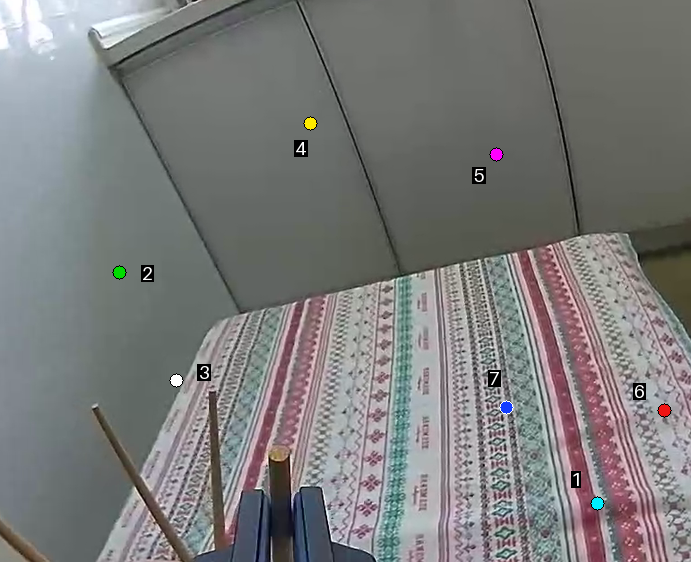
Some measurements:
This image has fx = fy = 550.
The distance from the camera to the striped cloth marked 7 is 502mm.
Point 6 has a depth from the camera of 423mm.
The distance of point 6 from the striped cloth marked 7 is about 154mm.
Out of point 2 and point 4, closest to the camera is point 2.
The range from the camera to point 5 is 1056mm.
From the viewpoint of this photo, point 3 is 1015mm away.
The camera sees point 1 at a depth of 369mm.
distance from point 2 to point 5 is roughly 748mm
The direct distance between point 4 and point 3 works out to 568mm.
